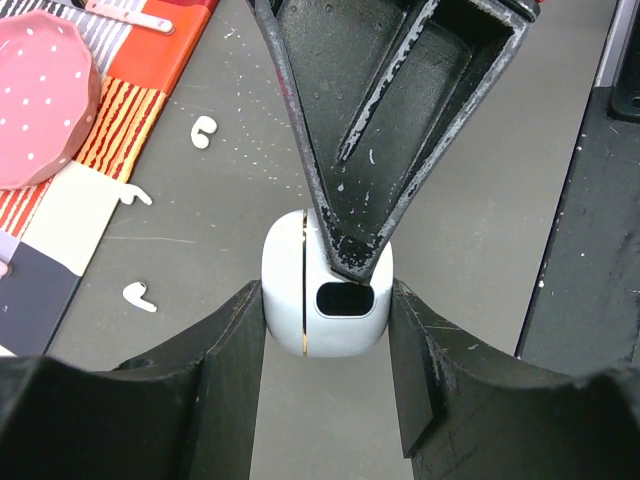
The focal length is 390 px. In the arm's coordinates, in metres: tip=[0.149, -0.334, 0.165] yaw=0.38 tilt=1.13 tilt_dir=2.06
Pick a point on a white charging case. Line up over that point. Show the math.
White charging case: pixel (321, 314)
Going straight down, the gripper lands at: (327, 290)
Error right in the image: about 0.003 m
Error up in the image: about -0.010 m
Image right, in the arm's axes = (cos(yaw), sin(yaw)) = (cos(0.38), sin(0.38)) = (0.929, 0.371)
Image up, in the arm's axes = (-sin(yaw), cos(yaw)) = (-0.371, 0.929)
Move = error right * image right + error up * image up = 0.003 * (0.929, 0.371) + (-0.010) * (-0.371, 0.929) = (0.006, -0.008) m
Goal = tip + move = (0.149, -0.334) + (0.006, -0.008) = (0.155, -0.342) m
Length of the move = sqrt(0.006^2 + (-0.008)^2) = 0.010 m
Lined up to begin with (within 0.02 m)? 0.010 < 0.02, so yes
